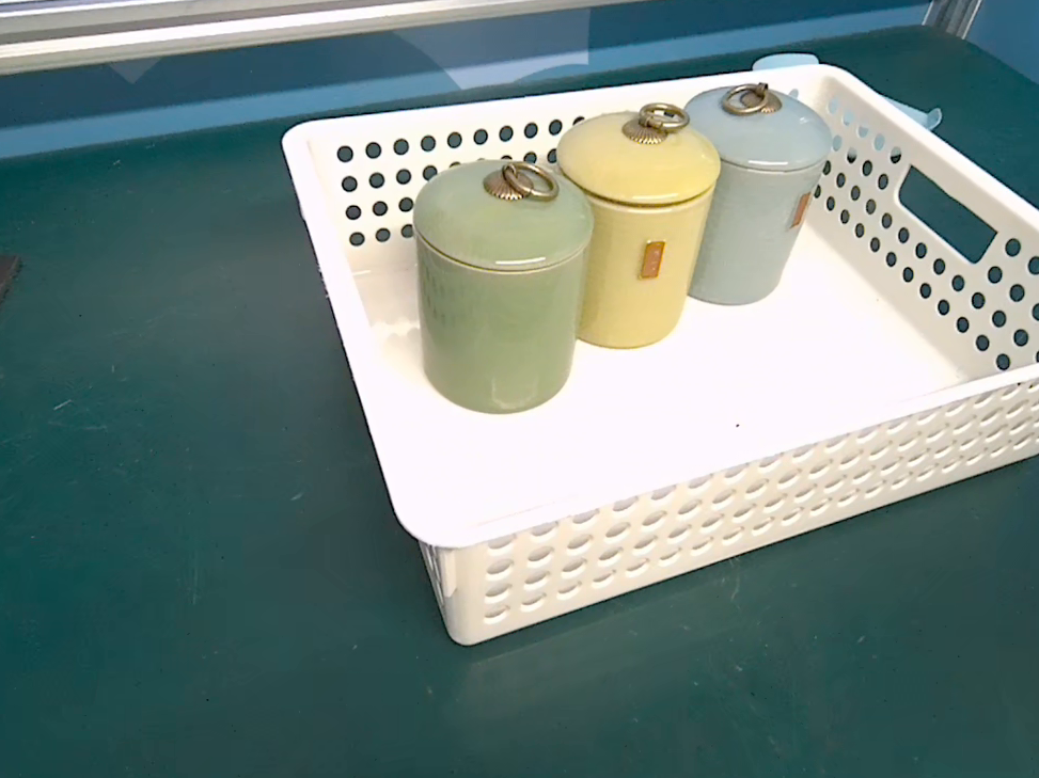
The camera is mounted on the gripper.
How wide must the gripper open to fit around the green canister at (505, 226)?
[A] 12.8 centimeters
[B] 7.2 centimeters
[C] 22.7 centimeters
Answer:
B
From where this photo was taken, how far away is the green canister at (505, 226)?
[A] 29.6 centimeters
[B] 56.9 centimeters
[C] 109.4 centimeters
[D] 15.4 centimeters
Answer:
A
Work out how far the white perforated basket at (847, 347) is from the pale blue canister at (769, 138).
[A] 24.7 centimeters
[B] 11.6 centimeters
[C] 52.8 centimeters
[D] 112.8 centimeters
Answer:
B
